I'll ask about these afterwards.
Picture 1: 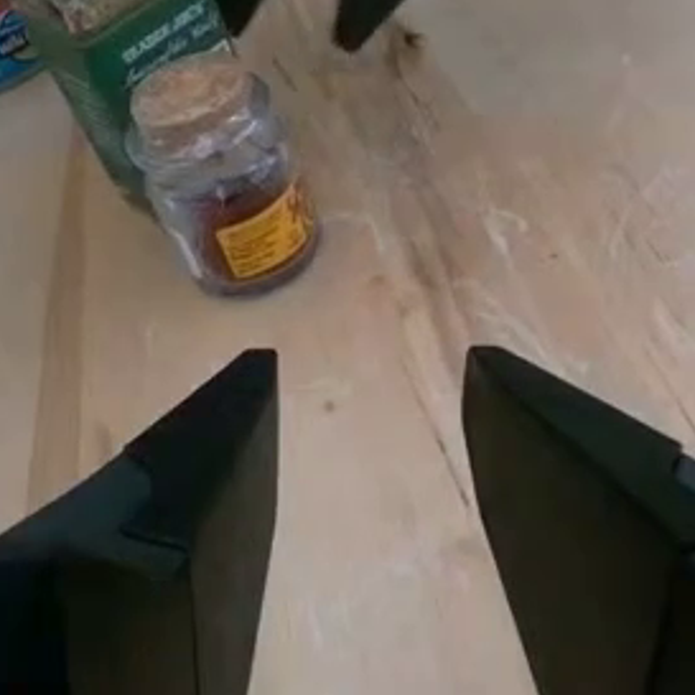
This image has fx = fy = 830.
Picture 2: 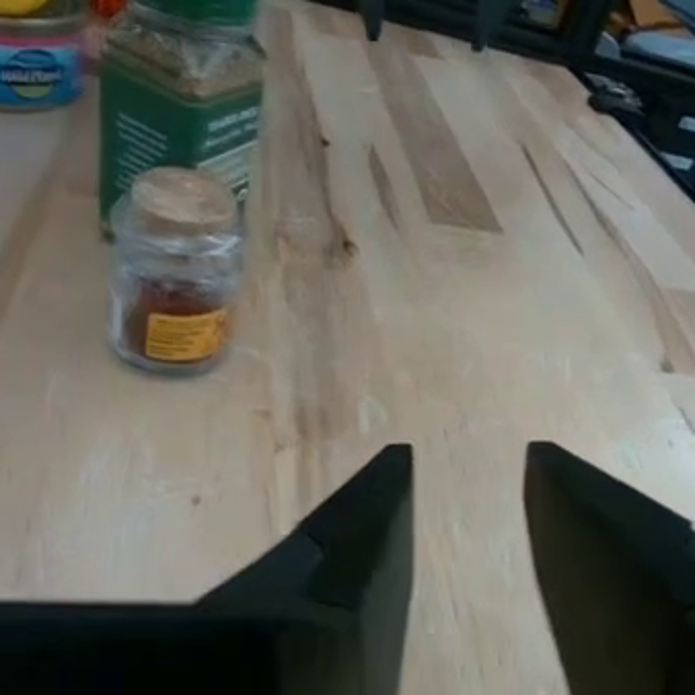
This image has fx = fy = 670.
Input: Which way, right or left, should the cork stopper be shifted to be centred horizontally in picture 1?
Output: right
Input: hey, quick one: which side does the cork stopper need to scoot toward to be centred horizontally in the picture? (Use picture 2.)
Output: right
